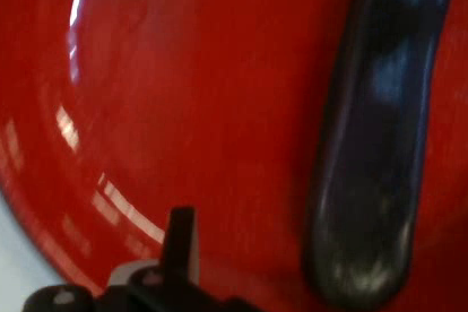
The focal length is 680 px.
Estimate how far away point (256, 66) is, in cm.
27.8
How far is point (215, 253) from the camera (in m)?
0.29
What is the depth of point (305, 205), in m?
0.28
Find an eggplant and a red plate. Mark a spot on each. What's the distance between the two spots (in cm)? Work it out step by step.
Eggplant: pixel (388, 94), depth ≈ 24.9 cm
Red plate: pixel (27, 60), depth ≈ 27.1 cm
Difference in the image plane ≈ 13.8 cm
Depth difference = 27.1 - 24.9 = 2.2 cm
Distance = √(difference in the image plane² + depth difference²) = √(13.8² + 2.2²) = 14.0 cm
